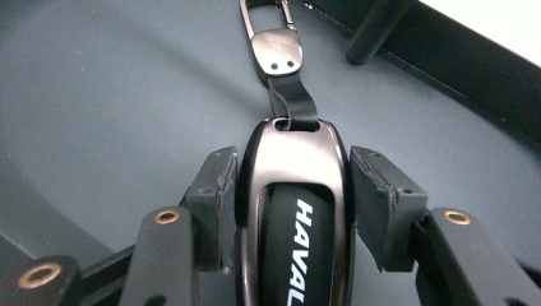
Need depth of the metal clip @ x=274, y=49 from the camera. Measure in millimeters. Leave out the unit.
115
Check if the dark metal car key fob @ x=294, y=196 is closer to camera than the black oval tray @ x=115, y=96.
yep
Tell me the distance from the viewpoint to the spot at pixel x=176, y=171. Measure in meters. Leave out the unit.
0.113
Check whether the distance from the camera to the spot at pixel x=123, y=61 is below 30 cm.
yep
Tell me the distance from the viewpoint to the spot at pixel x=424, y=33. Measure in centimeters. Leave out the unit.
10.9
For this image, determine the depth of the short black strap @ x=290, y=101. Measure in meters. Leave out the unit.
0.092
